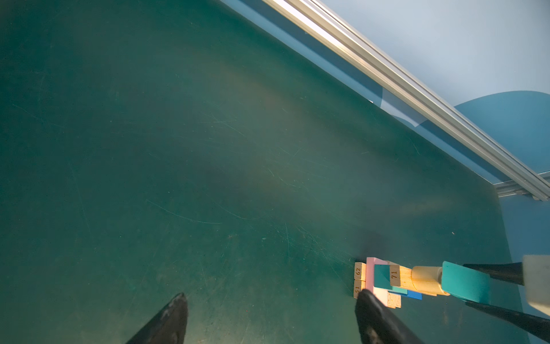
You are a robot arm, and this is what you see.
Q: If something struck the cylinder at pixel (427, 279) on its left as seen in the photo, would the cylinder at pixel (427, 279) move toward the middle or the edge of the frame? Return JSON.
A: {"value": "the edge"}
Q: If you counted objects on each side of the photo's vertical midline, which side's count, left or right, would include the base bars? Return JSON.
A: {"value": "right"}
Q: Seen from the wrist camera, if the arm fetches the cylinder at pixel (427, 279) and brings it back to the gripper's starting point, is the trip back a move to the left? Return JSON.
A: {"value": "yes"}
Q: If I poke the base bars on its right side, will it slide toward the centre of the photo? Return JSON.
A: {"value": "yes"}
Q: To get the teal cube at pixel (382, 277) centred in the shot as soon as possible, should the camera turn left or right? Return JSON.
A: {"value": "right"}
